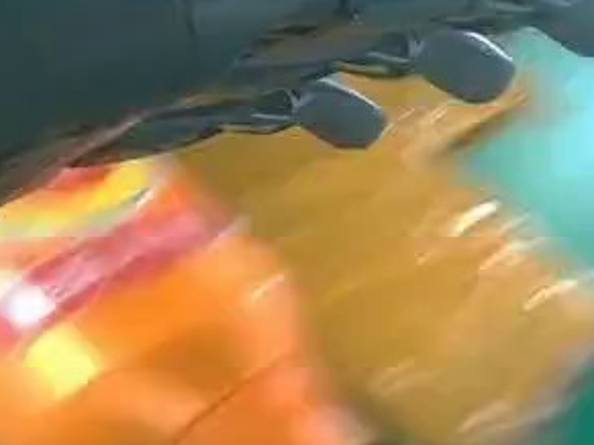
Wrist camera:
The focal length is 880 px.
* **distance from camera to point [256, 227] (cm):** 33.6
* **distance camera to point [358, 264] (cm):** 33.3
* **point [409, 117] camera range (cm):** 41.5
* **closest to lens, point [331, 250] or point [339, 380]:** point [339, 380]
